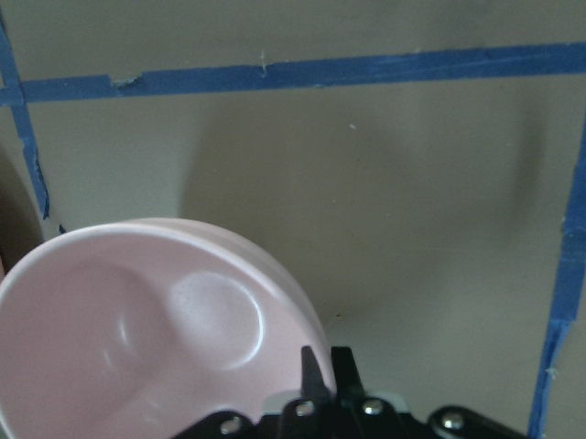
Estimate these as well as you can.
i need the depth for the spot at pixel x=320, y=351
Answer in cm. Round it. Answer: 14 cm
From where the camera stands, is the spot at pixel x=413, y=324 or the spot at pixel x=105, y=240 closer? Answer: The spot at pixel x=105, y=240
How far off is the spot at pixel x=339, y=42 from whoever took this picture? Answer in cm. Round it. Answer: 15 cm
